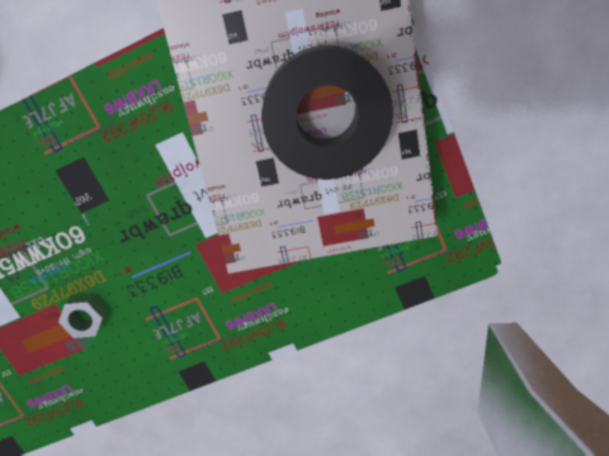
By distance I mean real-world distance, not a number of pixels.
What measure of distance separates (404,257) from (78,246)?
0.695ft

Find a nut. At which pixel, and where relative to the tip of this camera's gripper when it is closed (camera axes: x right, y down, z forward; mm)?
(79, 324), offset (-138, 40, 303)

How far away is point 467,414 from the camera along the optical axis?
1.488ft

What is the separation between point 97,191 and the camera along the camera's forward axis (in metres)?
0.384

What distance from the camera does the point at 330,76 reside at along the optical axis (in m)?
0.313

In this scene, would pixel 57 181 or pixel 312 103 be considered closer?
pixel 312 103

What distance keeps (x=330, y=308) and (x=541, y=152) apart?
16.3cm

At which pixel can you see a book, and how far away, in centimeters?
[239,157], 34.7 centimeters

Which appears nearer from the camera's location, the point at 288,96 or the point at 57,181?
the point at 288,96

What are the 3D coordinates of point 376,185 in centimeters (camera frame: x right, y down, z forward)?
(4.0, -2.4, 35.5)

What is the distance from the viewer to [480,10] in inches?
13.83

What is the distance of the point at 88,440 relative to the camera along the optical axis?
0.457 meters

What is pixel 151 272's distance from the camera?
0.406 metres

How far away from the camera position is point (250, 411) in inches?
17.68

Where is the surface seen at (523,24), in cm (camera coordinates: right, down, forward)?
(12.2, -11.3, 35.5)

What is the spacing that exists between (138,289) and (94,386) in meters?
0.088

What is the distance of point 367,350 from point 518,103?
0.187m

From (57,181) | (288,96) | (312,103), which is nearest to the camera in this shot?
(288,96)

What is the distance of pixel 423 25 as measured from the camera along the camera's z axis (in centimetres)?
35.3
